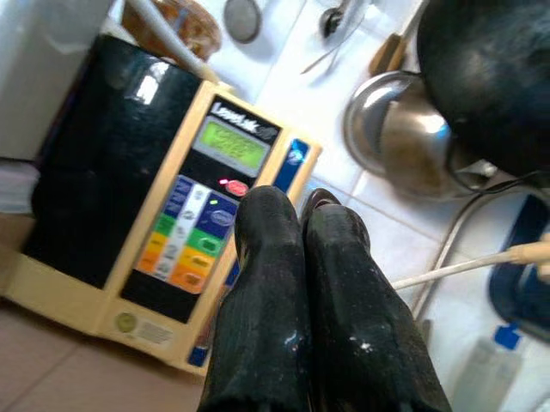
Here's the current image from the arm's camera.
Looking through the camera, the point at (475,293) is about 22.4 in away.
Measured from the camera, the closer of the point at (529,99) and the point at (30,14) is the point at (30,14).
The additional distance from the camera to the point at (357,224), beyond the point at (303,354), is 1.2 in.
